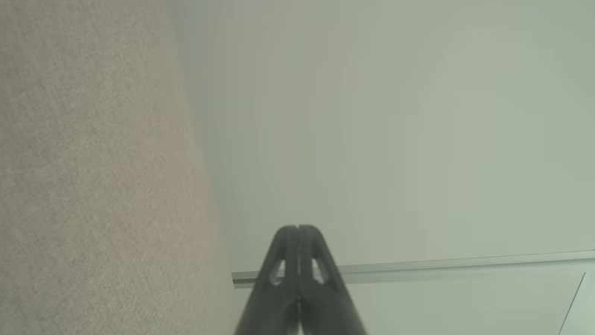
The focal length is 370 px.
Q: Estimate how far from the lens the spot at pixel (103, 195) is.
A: 21.8 centimeters
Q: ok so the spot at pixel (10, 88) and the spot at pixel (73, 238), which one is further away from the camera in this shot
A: the spot at pixel (73, 238)
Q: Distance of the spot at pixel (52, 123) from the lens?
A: 18.6 centimeters
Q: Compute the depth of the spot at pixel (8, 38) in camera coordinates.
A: 16.5 centimeters
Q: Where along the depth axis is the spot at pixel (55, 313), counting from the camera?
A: 17.2 centimeters
